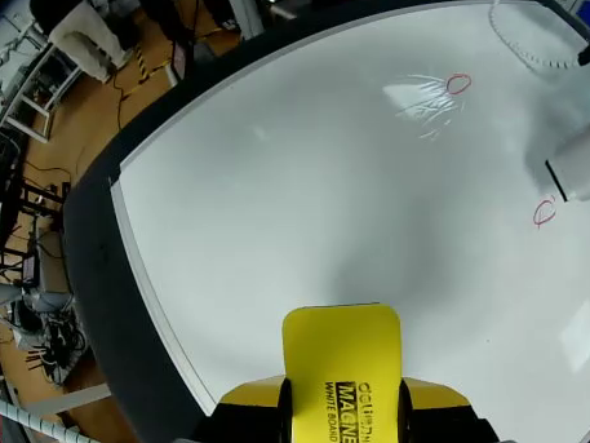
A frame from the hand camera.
Looking through the camera, the spot at x=506, y=408 is about 13.4 cm away.
Looking at the spot at x=531, y=301 and the yellow eraser at pixel x=341, y=424, what sits nearer the lens is the yellow eraser at pixel x=341, y=424.
When the spot at x=403, y=225 and the spot at x=324, y=110 are compared by camera distance, the farther is the spot at x=324, y=110.
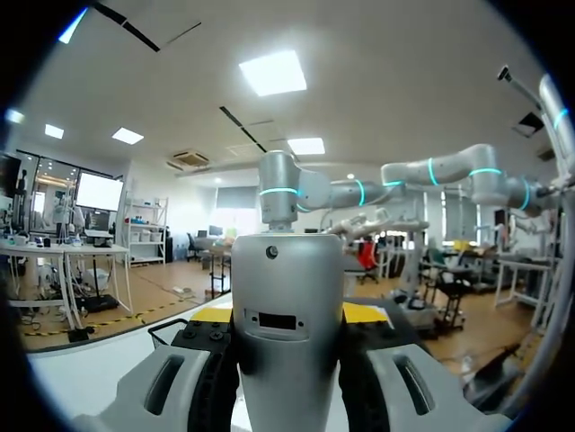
Looking through the camera, the probe at pixel x=287, y=307 is about 6.8 cm away.
Looking at the spot at x=145, y=121 and the spot at x=136, y=183, what sits nearer the lens is the spot at x=145, y=121.
When the spot at x=393, y=304 and the spot at x=201, y=184 are compared by camera distance, the farther is the spot at x=201, y=184.
